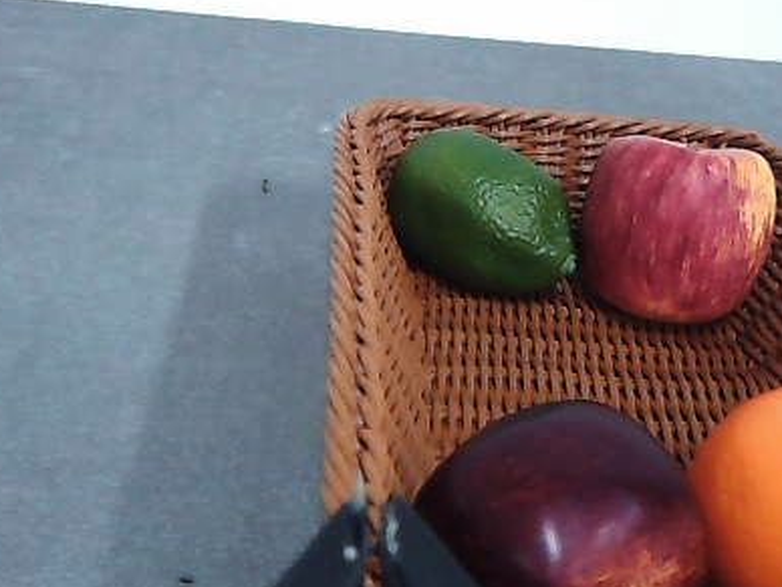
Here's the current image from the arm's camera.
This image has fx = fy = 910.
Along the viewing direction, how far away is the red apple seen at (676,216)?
330 millimetres
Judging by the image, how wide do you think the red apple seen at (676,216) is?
68 millimetres
